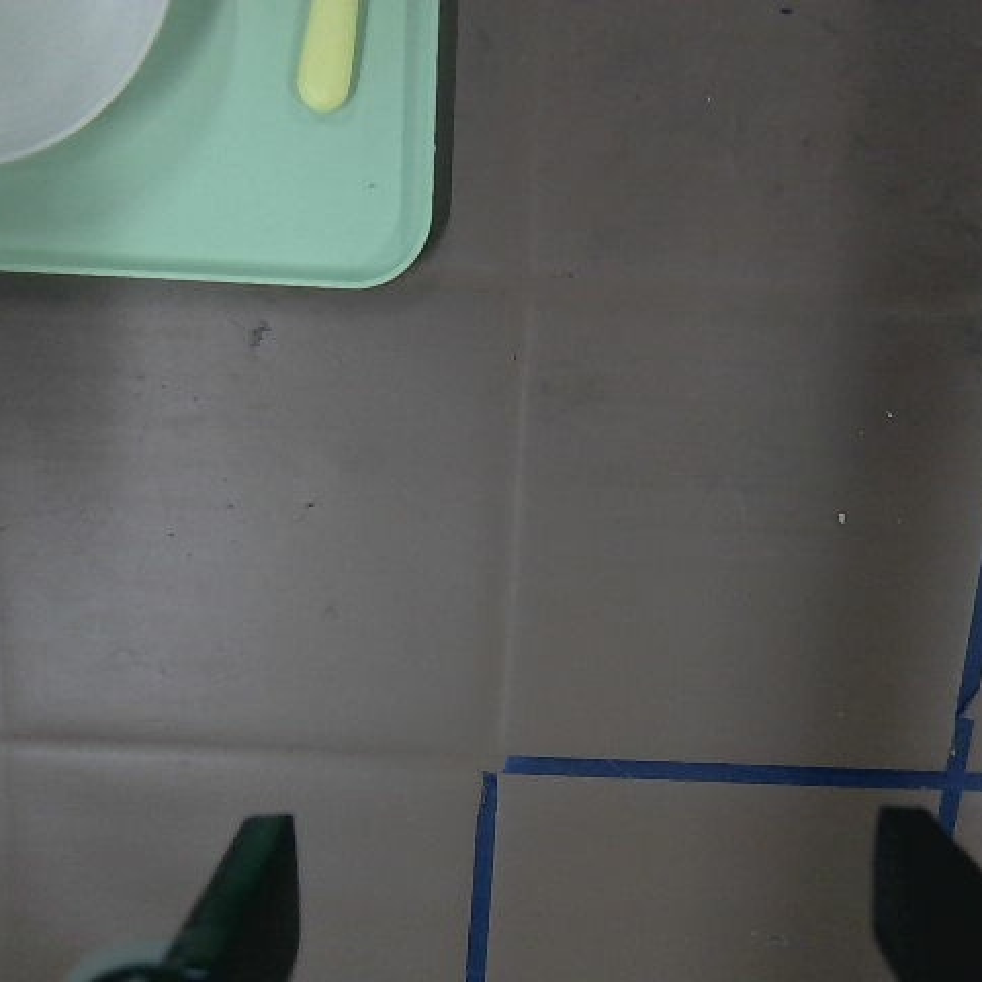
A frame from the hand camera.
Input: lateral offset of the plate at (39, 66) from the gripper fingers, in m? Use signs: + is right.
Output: -0.213
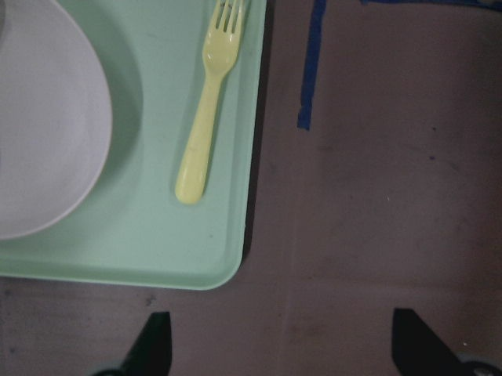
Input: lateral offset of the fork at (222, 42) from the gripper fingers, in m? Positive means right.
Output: -0.035
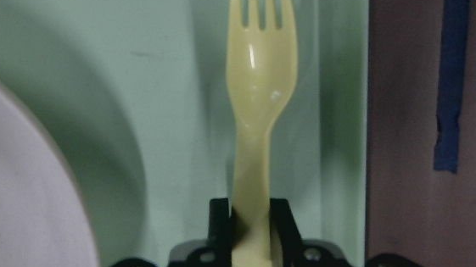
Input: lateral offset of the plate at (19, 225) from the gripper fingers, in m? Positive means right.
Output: -0.099
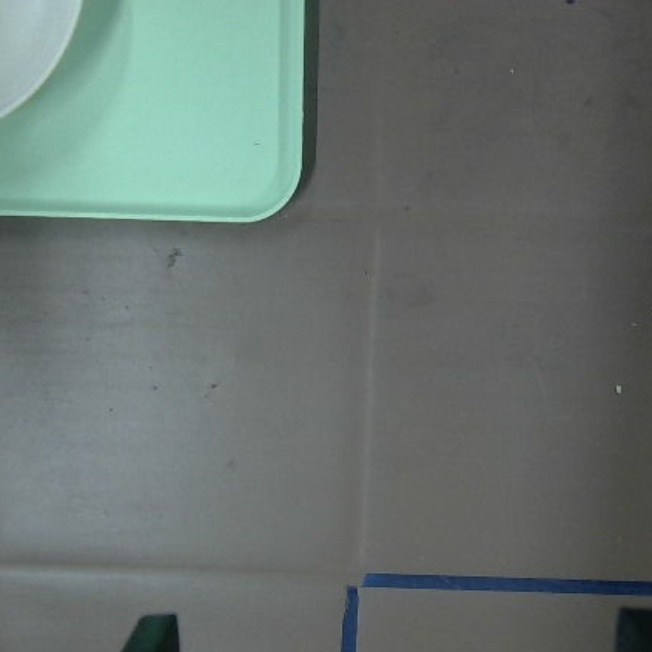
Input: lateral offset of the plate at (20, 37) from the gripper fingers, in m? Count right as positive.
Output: -0.193
